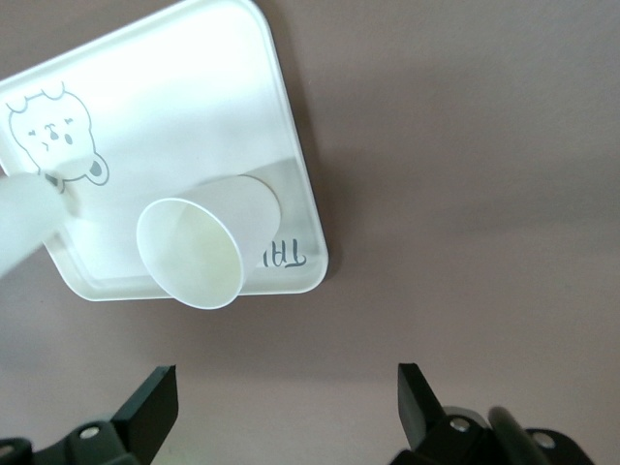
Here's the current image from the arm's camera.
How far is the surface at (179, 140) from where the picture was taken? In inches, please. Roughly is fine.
12
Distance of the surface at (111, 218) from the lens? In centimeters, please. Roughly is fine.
36
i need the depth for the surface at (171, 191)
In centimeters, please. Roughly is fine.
32
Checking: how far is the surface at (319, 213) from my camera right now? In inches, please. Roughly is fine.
11
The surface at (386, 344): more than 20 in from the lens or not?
no
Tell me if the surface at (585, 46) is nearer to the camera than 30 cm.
yes
